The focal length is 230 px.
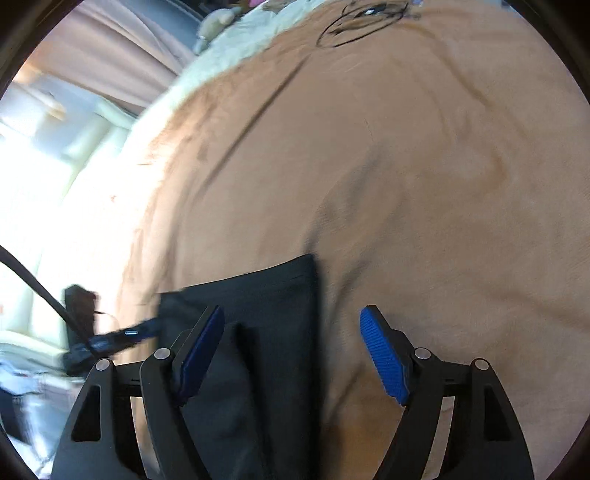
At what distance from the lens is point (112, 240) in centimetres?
62.3

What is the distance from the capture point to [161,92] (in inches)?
38.30

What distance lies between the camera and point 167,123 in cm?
66.3

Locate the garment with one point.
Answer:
(280, 295)

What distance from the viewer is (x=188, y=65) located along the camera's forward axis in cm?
96.8

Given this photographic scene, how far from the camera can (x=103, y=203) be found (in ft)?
2.449

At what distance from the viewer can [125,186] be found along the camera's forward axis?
743mm

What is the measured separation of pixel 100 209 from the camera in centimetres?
74.5

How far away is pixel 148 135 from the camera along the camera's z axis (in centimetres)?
71.7
